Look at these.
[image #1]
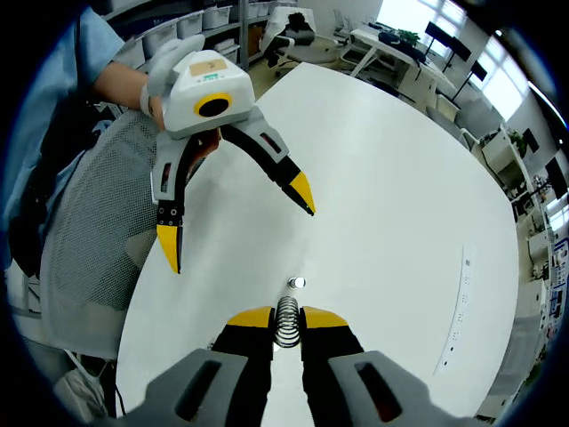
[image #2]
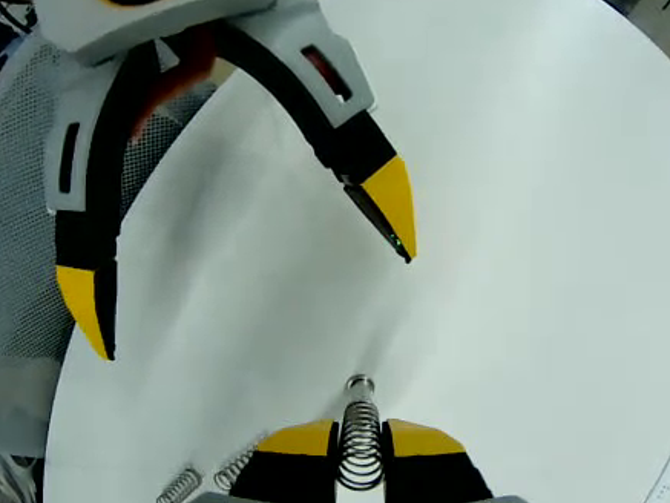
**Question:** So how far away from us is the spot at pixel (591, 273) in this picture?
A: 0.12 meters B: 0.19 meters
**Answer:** B

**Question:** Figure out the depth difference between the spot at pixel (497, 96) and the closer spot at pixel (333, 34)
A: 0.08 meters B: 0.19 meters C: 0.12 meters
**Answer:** C

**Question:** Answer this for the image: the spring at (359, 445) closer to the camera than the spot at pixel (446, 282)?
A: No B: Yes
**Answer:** B

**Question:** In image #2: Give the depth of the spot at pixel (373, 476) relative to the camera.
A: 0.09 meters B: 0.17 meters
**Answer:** A

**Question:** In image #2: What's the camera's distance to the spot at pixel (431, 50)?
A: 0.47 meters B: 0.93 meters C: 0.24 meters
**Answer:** C

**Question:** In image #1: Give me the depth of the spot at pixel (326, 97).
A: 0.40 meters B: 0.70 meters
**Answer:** A

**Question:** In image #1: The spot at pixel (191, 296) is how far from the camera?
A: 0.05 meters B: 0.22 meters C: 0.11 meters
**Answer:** B

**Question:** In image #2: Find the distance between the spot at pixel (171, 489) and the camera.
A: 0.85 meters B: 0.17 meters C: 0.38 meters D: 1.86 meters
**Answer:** B

